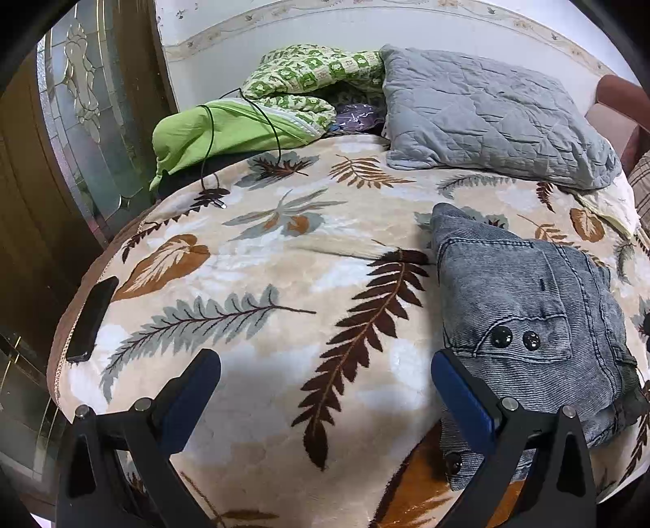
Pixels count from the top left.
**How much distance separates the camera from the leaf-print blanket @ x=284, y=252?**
10.8 in

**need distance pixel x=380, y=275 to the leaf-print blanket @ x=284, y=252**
4.2 in

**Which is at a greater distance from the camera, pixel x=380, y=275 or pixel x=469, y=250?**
Pixel x=380, y=275

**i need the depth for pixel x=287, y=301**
8.9 in

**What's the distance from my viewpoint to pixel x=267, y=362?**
7.3 in

